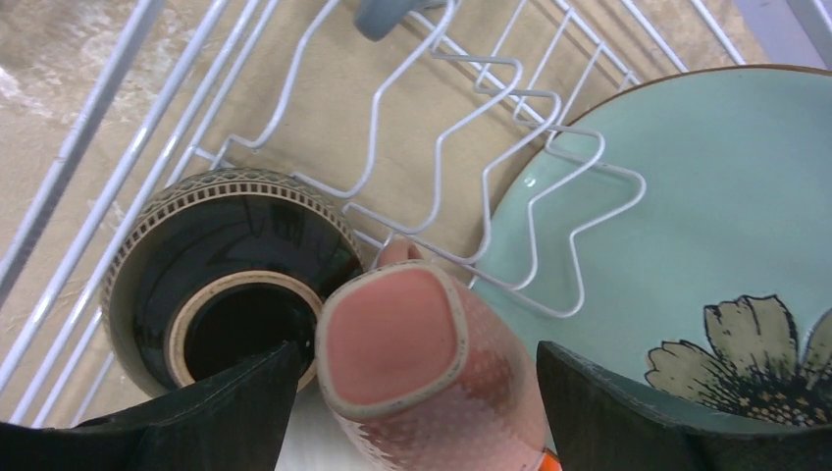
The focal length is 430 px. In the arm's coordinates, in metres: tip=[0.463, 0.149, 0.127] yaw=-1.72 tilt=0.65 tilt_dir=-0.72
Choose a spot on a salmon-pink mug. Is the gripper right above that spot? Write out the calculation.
Salmon-pink mug: pixel (429, 377)
Going straight down, the gripper lands at: (416, 345)
Error right in the image ~ -0.005 m, ignoring height (the point only appears right of the landing spot because of the viewpoint)
Error up in the image ~ 0.001 m
Image right, in the arm's axes = (cos(yaw), sin(yaw)) = (cos(-1.72), sin(-1.72)) = (-0.149, -0.989)
Image up, in the arm's axes = (-sin(yaw), cos(yaw)) = (0.989, -0.149)
Move = error right * image right + error up * image up = -0.005 * (-0.149, -0.989) + 0.001 * (0.989, -0.149) = (0.002, 0.005) m
Target = tip + move = (0.463, 0.149) + (0.002, 0.005) = (0.465, 0.154) m
Distance to move = sqrt(0.002**2 + 0.005**2) = 0.005 m
Lined up (within 0.02 m)? 0.005 < 0.02, so yes
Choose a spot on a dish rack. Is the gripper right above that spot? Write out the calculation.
Dish rack: pixel (512, 93)
Going straight down, the gripper lands at: (416, 345)
Error right in the image ~ 0.107 m
Error up in the image ~ 0.102 m
Image right, in the arm's axes = (cos(yaw), sin(yaw)) = (cos(-1.72), sin(-1.72)) = (-0.149, -0.989)
Image up, in the arm's axes = (-sin(yaw), cos(yaw)) = (0.989, -0.149)
Move = error right * image right + error up * image up = 0.107 * (-0.149, -0.989) + 0.102 * (0.989, -0.149) = (0.085, -0.121) m
Target = tip + move = (0.463, 0.149) + (0.085, -0.121) = (0.548, 0.028) m
Distance to move = sqrt(0.085**2 + (-0.121)**2) = 0.148 m
Lined up (within 0.02 m)? 0.148 >= 0.02, so no
